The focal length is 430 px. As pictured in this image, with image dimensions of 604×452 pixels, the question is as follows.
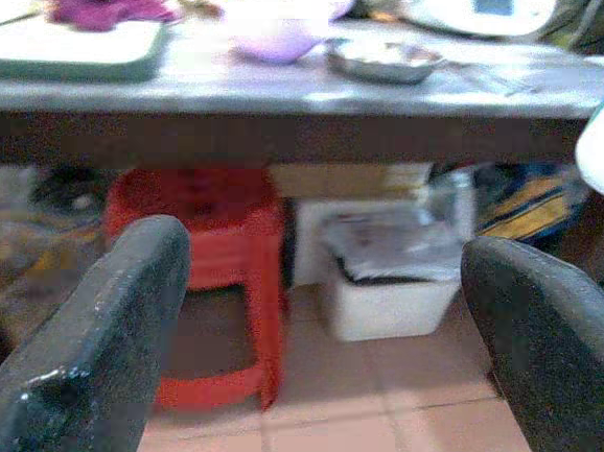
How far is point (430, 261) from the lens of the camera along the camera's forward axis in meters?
1.015

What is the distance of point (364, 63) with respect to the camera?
491 millimetres

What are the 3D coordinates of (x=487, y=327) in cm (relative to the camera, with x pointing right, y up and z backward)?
(4.0, -2.2, -9.1)

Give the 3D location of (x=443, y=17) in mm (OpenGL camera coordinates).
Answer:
(288, 425, -850)

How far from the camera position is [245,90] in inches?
18.44

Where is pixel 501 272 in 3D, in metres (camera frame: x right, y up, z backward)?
(0.040, -0.009, -0.086)

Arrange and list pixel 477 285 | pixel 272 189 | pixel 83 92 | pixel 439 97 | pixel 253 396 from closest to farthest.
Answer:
pixel 477 285 < pixel 83 92 < pixel 439 97 < pixel 272 189 < pixel 253 396

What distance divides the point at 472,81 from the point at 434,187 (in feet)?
2.117

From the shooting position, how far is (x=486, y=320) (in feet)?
0.300

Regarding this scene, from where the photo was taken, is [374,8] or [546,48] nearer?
[546,48]

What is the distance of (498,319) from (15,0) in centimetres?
73.6

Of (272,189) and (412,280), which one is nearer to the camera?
(272,189)

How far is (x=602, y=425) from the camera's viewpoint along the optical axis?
0.196ft

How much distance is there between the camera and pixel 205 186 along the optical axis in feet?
2.705

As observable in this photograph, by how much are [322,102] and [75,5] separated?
13.84 inches

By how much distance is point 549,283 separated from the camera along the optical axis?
7.3 centimetres

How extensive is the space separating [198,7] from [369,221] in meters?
0.643

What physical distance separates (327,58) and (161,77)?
0.723 feet

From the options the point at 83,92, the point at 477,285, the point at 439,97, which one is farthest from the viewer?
the point at 439,97

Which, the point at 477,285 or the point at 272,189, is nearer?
the point at 477,285

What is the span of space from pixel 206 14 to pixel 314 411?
2.876ft

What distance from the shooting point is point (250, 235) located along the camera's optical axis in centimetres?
74.1

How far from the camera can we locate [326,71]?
0.544 m
